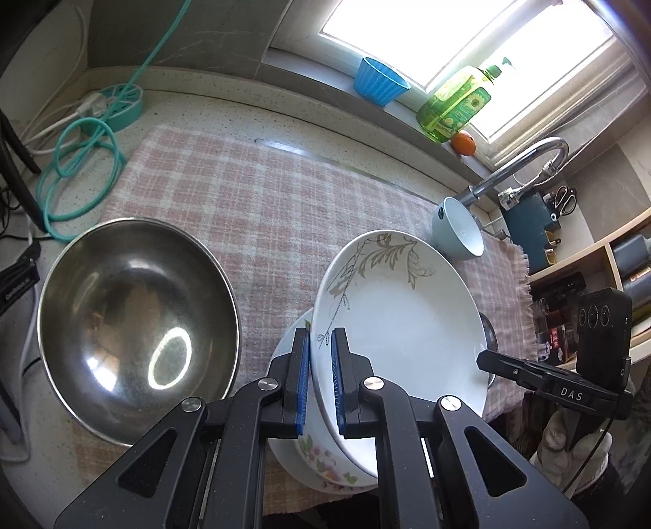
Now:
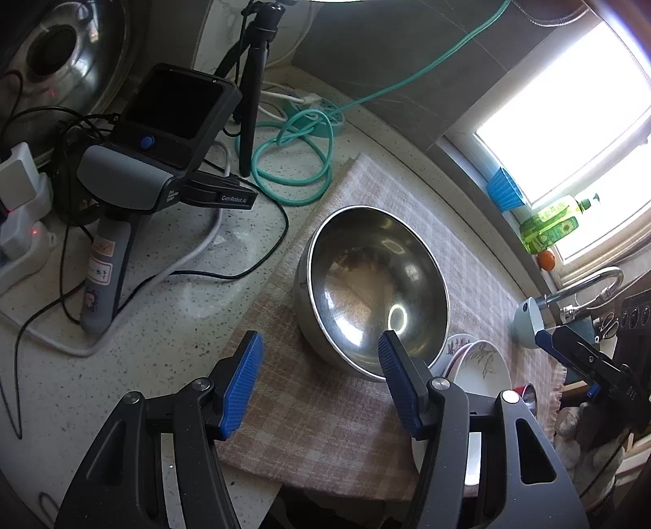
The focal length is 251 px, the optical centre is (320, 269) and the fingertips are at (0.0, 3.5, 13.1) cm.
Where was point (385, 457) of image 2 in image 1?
[276, 475]
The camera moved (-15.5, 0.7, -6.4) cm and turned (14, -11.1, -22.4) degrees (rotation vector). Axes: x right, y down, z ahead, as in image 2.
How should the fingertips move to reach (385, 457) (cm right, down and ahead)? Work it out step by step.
Same point in image 1: (276, 475)
Lens distortion: too large to triangulate
Depth ≈ 19.5 cm
Right of the camera ≈ 6.5 cm
Down from the camera ≈ 19.2 cm
Offset = (right, down, depth) − fingertips = (6.5, 19.2, 19.5) − (0.0, 3.5, 13.1) = (6.5, 15.7, 6.4) cm
Would closing now pinch that exact spot? no
